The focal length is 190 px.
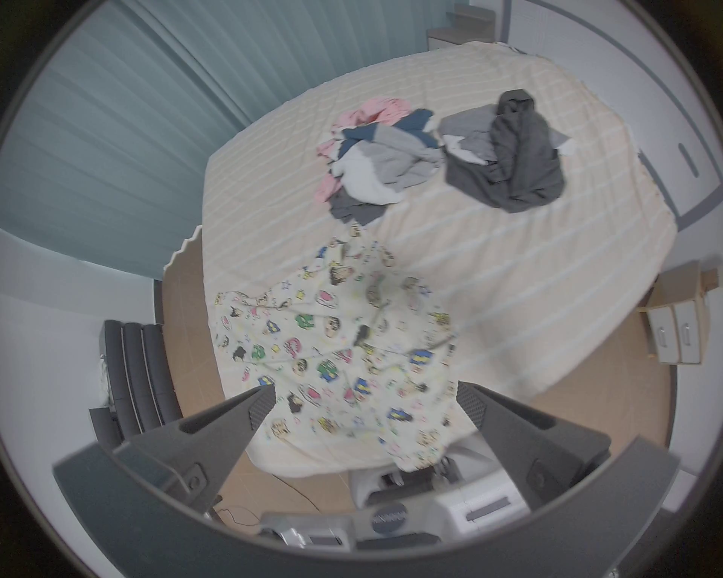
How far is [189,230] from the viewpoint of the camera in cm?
128.2

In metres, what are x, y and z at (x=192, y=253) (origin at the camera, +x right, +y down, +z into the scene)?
(-1.396, -0.299, 1.294)

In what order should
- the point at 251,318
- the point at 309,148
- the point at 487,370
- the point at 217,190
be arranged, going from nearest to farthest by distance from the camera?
the point at 487,370
the point at 251,318
the point at 309,148
the point at 217,190

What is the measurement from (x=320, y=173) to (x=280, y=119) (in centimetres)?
51.5

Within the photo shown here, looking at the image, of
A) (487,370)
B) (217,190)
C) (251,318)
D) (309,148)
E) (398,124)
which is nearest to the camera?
(487,370)

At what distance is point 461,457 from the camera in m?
0.311

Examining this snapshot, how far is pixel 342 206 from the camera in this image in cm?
46.0

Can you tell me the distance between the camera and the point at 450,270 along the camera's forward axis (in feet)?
1.290

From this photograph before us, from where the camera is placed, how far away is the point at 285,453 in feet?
1.303

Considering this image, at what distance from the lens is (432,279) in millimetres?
399

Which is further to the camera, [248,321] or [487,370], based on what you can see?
[248,321]

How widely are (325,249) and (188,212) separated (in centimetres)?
153.6

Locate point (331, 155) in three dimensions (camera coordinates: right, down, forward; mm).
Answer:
(-79, -359, 458)

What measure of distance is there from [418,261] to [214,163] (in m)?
1.131

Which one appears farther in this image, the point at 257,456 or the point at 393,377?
the point at 257,456

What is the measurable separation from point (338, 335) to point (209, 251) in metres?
0.602

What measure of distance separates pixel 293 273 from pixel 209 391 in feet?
4.125

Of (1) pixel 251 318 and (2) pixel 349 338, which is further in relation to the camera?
(1) pixel 251 318

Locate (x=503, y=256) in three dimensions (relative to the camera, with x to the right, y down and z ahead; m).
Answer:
(0.312, -0.072, 0.368)

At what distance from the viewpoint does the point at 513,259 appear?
36.1 centimetres

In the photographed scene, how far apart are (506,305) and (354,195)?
0.411 m

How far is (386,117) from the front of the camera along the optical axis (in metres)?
0.391

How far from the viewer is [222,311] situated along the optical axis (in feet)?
1.750
